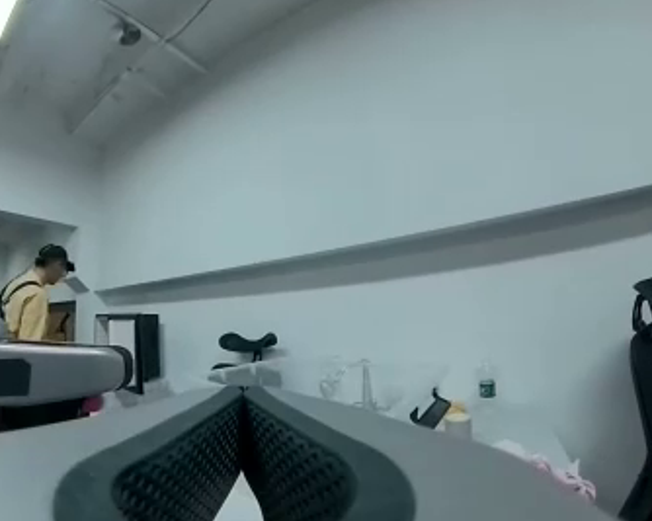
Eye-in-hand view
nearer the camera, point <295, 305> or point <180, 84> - Point <295, 305>
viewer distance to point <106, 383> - 0.13 m
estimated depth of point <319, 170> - 1.44 m
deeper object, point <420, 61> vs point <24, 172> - Point <24, 172>
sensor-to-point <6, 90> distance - 1.46 m
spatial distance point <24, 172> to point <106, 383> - 3.26 m
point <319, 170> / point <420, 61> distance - 0.72 m
